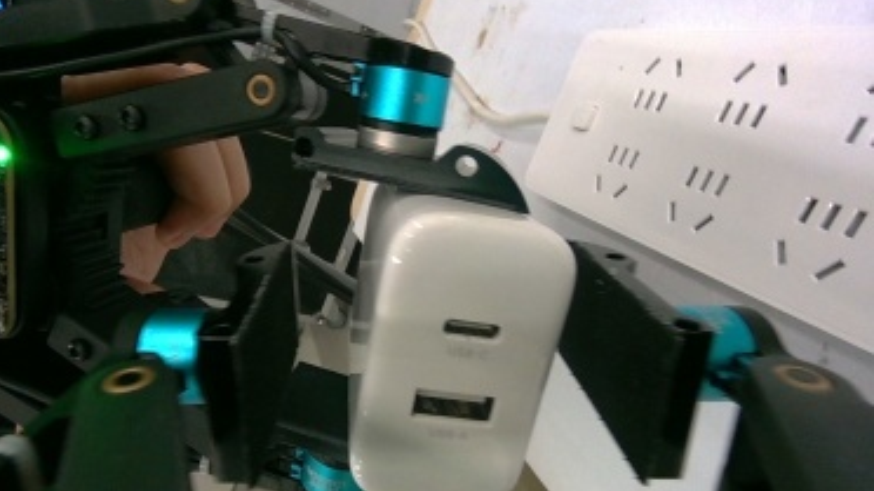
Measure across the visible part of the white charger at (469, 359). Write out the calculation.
Actual span ≈ 2.3 cm
Opposite edges: (367, 339), (547, 376)
Span in the image = √((547 − 367)² + (376 − 339)²) = 184 px
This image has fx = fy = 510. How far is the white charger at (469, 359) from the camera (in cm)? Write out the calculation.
Depth = focal length × actual span ÷ span in the image = 510 × 2.3 ÷ 184 = 6.4 cm
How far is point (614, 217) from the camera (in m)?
0.218
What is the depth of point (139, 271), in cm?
14.0
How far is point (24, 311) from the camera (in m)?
0.086
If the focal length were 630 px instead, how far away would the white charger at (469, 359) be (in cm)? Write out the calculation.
Depth = focal length × actual span ÷ span in the image = 630 × 2.3 ÷ 184 = 7.9 cm
